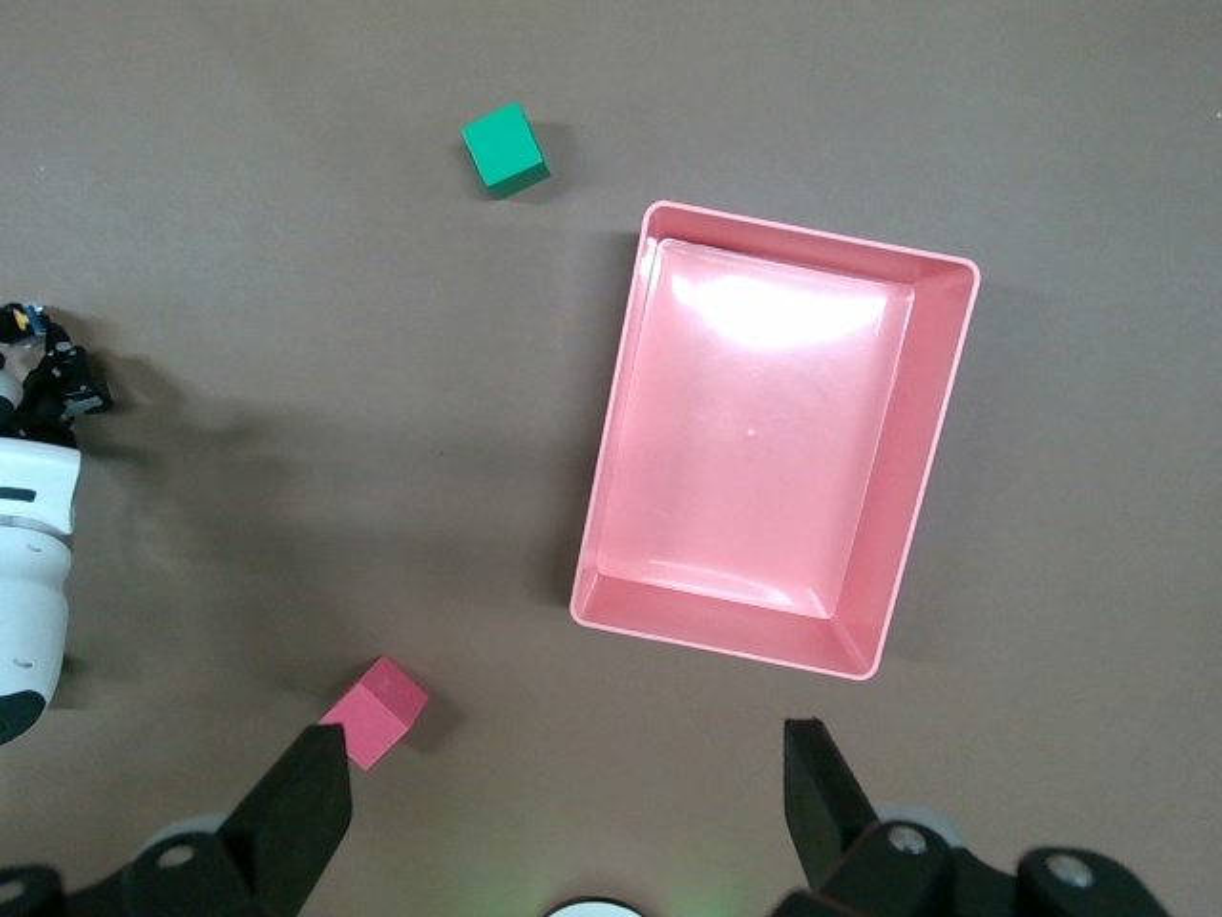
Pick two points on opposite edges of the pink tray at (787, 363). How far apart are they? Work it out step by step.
Actual span ≈ 32.6 cm
Edges: (732, 653), (815, 233)
Span in pixels = √((815 - 732)² + (653 - 233)²) = 428 px
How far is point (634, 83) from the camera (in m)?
0.60
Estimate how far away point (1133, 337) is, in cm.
60.7
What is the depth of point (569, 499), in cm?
65.9
